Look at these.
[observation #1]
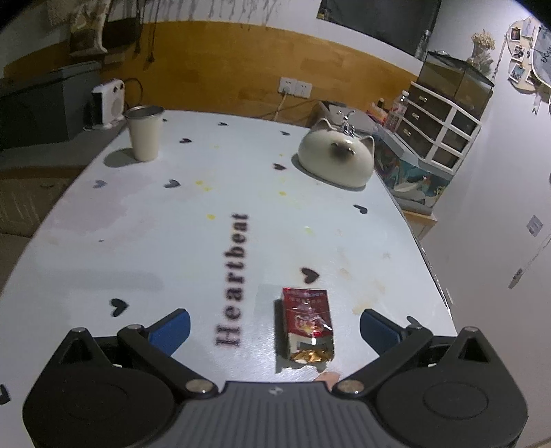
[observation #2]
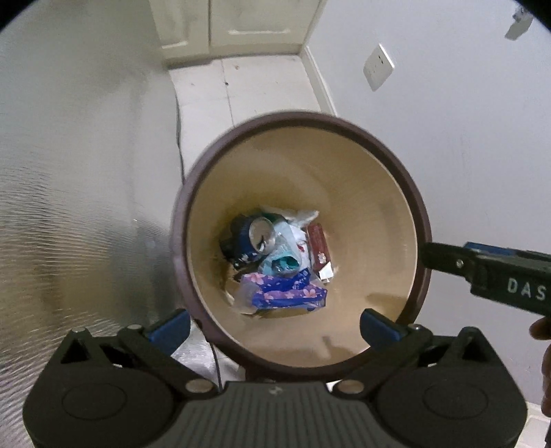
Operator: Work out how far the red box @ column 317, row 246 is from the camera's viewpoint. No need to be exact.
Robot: 42 cm.
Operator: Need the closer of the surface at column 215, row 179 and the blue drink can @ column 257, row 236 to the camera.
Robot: The surface at column 215, row 179.
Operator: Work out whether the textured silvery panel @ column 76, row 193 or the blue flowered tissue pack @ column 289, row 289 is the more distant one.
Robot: The blue flowered tissue pack.
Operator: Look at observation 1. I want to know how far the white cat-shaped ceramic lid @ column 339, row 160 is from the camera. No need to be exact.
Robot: 50 cm.
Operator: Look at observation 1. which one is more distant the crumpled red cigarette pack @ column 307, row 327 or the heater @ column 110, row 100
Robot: The heater.
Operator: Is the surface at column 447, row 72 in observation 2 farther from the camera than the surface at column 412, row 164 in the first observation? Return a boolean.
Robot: False
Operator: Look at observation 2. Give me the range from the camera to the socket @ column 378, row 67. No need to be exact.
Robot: 46 cm.
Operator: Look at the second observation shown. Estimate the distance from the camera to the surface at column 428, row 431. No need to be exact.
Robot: 4 cm.
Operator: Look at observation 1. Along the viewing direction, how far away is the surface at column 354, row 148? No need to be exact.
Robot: 49 cm.
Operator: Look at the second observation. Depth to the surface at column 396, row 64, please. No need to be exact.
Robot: 41 cm.
